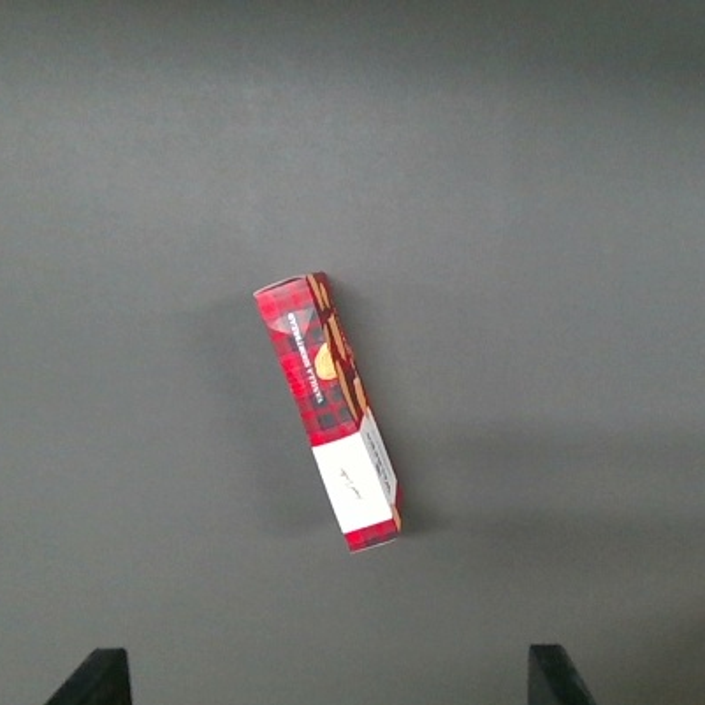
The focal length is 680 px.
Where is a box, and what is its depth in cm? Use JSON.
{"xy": [331, 414], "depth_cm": 50.8}
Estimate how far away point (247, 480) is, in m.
0.630
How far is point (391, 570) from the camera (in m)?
0.645
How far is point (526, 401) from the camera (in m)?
0.602
